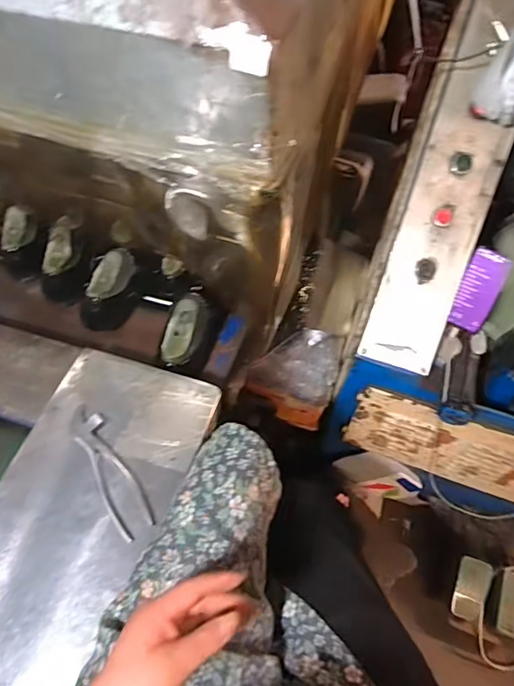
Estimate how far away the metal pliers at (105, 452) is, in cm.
61.6
